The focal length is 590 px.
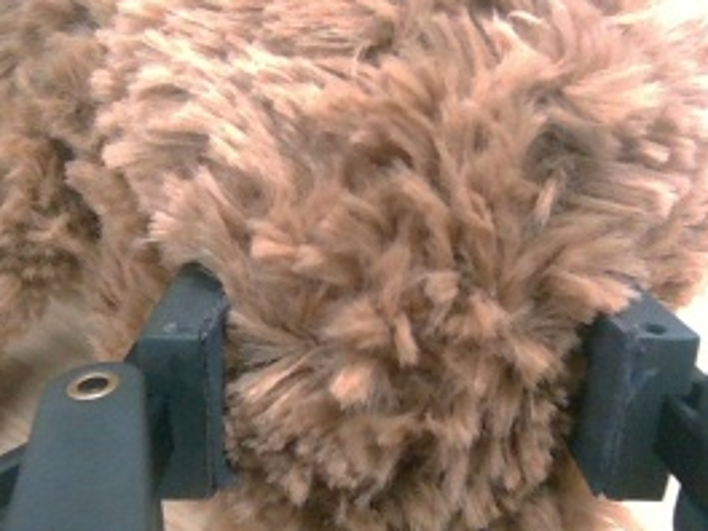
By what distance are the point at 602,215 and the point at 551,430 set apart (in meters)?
0.030

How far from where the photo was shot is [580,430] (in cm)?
8.2

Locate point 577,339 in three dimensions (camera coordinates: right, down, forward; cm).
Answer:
(3.0, 1.0, 8.0)

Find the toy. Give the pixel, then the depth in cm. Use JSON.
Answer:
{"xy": [403, 194], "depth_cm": 7.7}

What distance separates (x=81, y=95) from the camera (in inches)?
4.29

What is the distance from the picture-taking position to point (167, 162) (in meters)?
0.088

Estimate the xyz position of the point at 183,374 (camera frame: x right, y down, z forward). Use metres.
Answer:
(-0.022, 0.014, 0.075)

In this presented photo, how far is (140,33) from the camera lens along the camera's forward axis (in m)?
0.092

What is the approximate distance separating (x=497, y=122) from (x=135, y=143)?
0.181 feet

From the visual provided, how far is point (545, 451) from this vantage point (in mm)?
81

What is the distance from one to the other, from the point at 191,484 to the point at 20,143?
75 millimetres

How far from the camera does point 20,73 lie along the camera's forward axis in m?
0.113

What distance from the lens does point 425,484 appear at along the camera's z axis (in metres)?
0.081

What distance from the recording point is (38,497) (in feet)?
0.174
